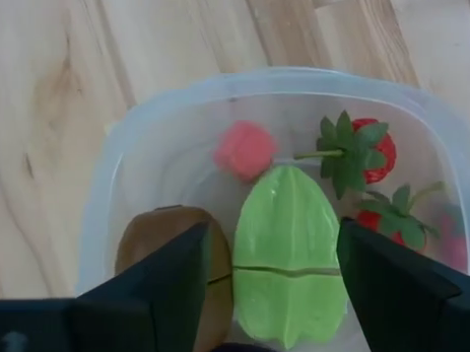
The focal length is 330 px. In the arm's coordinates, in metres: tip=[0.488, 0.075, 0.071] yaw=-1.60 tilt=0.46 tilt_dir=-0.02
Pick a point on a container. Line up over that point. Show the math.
Container: at (157, 172)
Spot straight below the gripper: (266, 231)
Gap right in the image ≈ -0.056 m
Gap up in the image ≈ 0.029 m
Image right, in the arm's axes = (cos(yaw), sin(yaw)) = (cos(-1.60), sin(-1.60)) = (-0.029, -1.000)
Image up, in the arm's axes = (-sin(yaw), cos(yaw)) = (1.000, -0.029)
Move = gap right · image right + gap up · image up = -0.056 · (-0.029, -1.000) + 0.029 · (1.000, -0.029) = (0.031, 0.055) m
Target = tip + move = (0.488, 0.075) + (0.031, 0.055) = (0.519, 0.130) m
Length of the move = √(0.031² + 0.055²) = 0.063 m
Lined up before the move (within 0.02 m)? 0.063 ≥ 0.02, so no
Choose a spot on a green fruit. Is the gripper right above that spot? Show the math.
Green fruit: at (288, 282)
Spot straight below the gripper: (266, 231)
Gap right in the image ≈ 0.009 m
Gap up in the image ≈ -0.020 m
Image right, in the arm's axes = (cos(yaw), sin(yaw)) = (cos(-1.60), sin(-1.60)) = (-0.029, -1.000)
Image up, in the arm's axes = (-sin(yaw), cos(yaw)) = (1.000, -0.029)
Move = gap right · image right + gap up · image up = 0.009 · (-0.029, -1.000) + (-0.020) · (1.000, -0.029) = (-0.020, -0.008) m
Target = tip + move = (0.488, 0.075) + (-0.020, -0.008) = (0.468, 0.067) m
Length of the move = √((-0.020)² + (-0.008)²) = 0.022 m
Lined up (within 0.02 m)? 0.022 ≥ 0.02, so no
